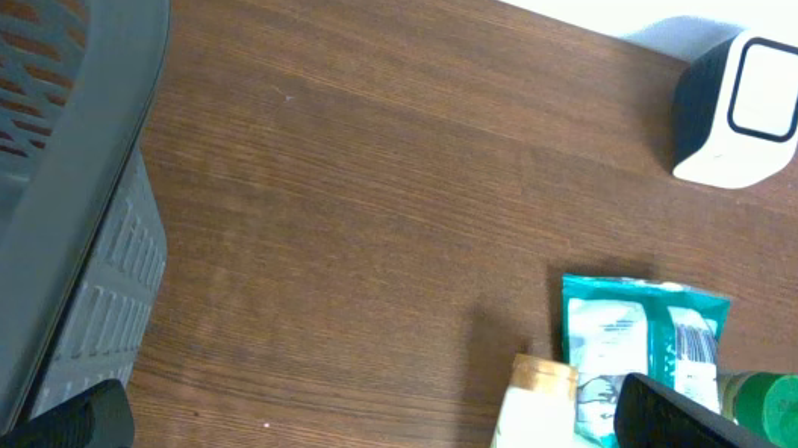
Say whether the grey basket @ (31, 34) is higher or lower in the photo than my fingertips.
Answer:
higher
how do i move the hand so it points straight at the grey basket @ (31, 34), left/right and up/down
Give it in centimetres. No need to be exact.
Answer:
left: 15 and up: 6
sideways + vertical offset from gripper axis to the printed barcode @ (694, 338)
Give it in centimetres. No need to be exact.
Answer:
right: 26 and down: 18
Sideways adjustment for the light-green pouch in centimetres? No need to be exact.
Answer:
right: 22
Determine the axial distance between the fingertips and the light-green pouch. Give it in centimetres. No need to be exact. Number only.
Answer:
26
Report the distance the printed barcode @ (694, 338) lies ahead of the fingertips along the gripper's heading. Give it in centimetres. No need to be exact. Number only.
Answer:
25
